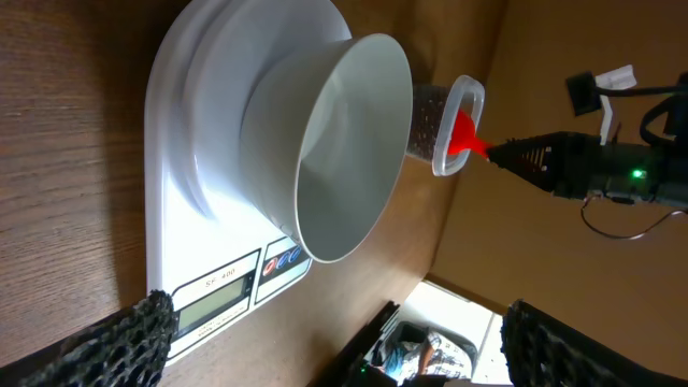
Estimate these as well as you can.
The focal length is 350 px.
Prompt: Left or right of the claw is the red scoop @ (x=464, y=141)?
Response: Right

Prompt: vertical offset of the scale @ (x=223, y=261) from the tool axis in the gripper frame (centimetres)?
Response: 5.7 cm down

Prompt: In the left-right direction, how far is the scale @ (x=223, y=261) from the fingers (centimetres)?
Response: 7.3 cm to the left

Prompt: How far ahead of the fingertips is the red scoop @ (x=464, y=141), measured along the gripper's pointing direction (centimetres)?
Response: 35.1 cm

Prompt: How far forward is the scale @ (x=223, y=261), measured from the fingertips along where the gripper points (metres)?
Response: 0.100 m

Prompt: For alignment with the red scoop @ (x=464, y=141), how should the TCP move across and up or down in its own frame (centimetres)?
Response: 15.1 cm to the right, 6.0 cm down

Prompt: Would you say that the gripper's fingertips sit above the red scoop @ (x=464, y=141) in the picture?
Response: No

